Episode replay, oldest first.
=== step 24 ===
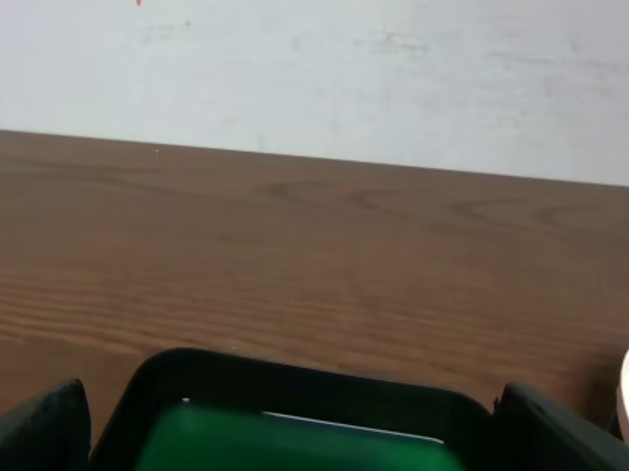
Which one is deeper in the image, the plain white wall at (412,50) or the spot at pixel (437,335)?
Looks like the plain white wall at (412,50).
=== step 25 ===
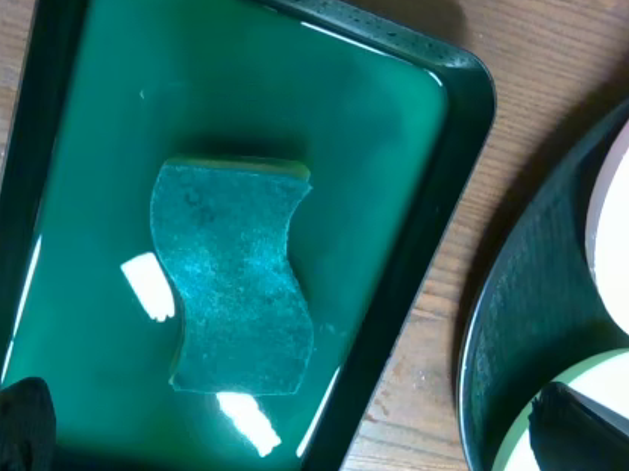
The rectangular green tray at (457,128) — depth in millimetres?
Approximately 246mm.
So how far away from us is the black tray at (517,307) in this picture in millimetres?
It's roughly 289mm from the lens.
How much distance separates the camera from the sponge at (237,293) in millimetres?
Its depth is about 233mm.
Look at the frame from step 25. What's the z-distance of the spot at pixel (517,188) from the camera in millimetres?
It's about 274mm away.
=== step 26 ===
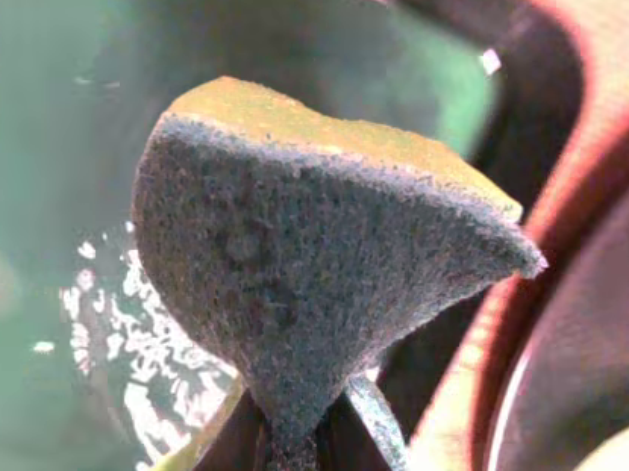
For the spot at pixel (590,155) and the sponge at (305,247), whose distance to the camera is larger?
That's the spot at pixel (590,155).
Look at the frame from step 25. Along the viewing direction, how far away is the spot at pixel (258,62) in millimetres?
Estimated at 229mm.
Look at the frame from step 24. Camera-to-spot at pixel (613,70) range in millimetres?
555mm, roughly.
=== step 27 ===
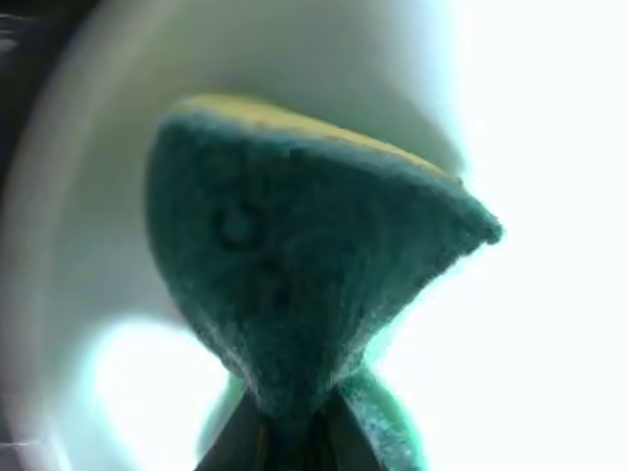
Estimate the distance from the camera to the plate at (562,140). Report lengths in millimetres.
Looks like 106mm.
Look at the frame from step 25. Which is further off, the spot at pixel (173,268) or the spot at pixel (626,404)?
It would be the spot at pixel (626,404).
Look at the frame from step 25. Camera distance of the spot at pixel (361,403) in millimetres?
259mm or so.
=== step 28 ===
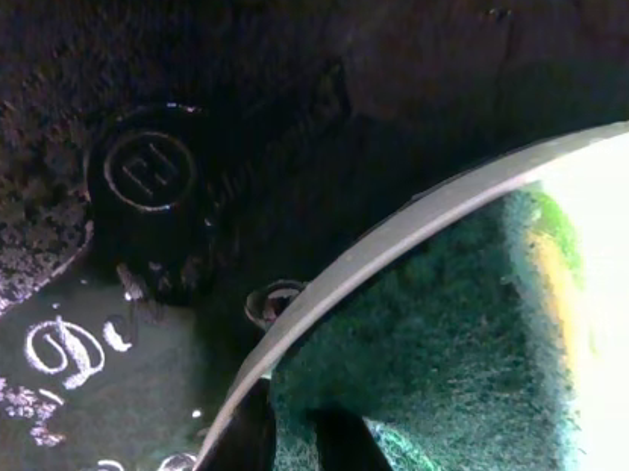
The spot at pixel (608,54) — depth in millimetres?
Maybe 84mm.
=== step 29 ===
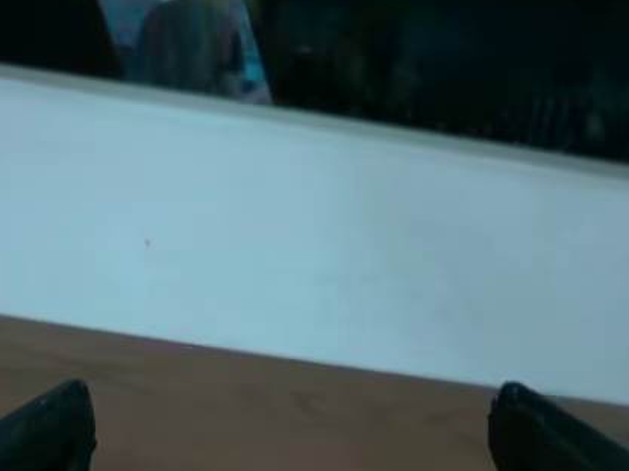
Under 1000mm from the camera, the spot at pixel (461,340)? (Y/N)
Y.
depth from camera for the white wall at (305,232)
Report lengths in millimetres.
Depth: 710mm.
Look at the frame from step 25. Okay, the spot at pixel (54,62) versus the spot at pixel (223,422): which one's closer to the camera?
The nearer one is the spot at pixel (54,62).
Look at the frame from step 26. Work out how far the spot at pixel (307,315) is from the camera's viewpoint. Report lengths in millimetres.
About 77mm.
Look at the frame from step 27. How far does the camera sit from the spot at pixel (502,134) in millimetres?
About 105mm from the camera.
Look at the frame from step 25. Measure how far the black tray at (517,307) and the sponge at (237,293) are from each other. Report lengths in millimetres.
Around 164mm, point to point.
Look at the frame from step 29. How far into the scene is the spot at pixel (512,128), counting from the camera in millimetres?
It's roughly 708mm from the lens.
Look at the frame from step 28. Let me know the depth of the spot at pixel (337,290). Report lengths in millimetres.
Roughly 87mm.
